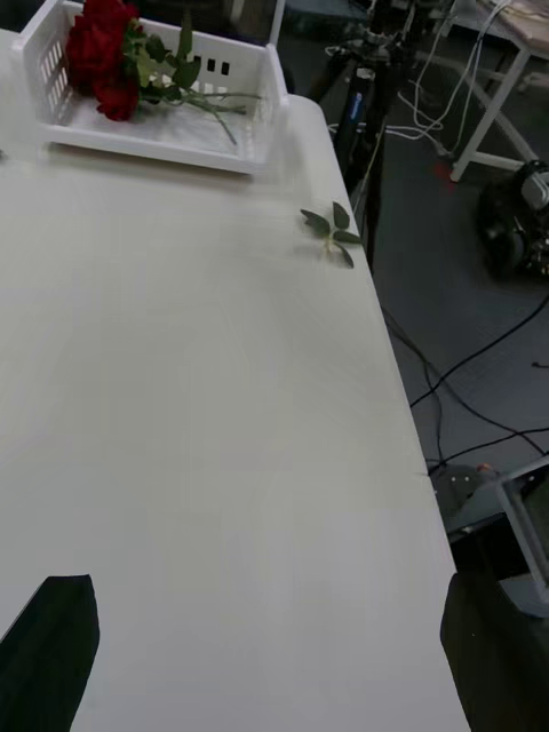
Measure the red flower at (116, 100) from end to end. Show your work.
Actual span ≈ 6.2 cm
Opposite edges: (97, 100), (137, 100)
Span in the image = 137 - 97 = 40 px
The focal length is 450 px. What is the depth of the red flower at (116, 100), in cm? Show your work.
Depth = focal length × actual span / span in the image = 450 × 6.2 / 40 = 69.8 cm
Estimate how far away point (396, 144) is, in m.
2.761
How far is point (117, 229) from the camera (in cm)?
56.9
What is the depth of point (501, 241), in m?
2.067
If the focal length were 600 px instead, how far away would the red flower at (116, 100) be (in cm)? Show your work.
Depth = focal length × actual span / span in the image = 600 × 6.2 / 40 = 93.0 cm
